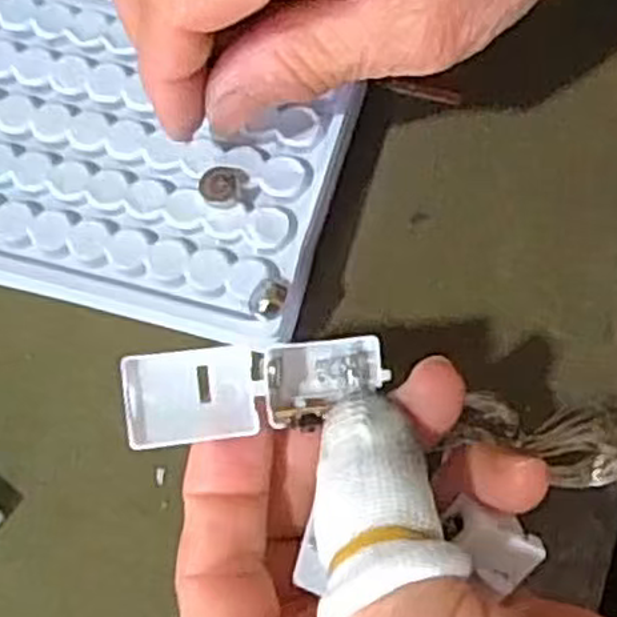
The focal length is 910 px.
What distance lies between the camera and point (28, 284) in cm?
26.0

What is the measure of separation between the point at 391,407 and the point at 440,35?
3.36 inches

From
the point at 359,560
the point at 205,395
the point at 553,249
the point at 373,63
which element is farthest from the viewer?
the point at 553,249

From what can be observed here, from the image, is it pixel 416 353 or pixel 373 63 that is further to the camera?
pixel 416 353

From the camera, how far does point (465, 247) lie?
0.268 meters

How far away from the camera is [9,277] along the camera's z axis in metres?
0.261

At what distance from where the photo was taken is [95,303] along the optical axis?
0.256 meters

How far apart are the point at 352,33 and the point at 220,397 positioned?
89 mm

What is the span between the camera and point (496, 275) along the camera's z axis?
26.5 centimetres

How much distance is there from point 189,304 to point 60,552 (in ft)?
0.253

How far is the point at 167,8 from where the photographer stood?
0.652 feet

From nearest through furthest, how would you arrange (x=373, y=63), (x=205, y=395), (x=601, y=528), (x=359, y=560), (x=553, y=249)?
(x=359, y=560), (x=205, y=395), (x=373, y=63), (x=601, y=528), (x=553, y=249)

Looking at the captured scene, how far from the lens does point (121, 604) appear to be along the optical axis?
240 mm

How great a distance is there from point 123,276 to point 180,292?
0.017 m

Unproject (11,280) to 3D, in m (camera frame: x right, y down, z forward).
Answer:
(-0.085, -0.008, 0.261)

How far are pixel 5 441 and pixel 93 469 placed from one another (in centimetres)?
2.7

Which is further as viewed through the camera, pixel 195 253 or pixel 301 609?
pixel 195 253

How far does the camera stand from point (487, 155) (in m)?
0.277

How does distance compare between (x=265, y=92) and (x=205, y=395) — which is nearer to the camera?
(x=205, y=395)

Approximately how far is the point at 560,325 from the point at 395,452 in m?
0.103

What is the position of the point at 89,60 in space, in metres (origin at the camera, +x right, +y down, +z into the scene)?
(-0.064, -0.072, 0.273)

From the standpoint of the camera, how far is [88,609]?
0.789 ft

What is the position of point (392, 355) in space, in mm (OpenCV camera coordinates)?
(24, 14, 259)
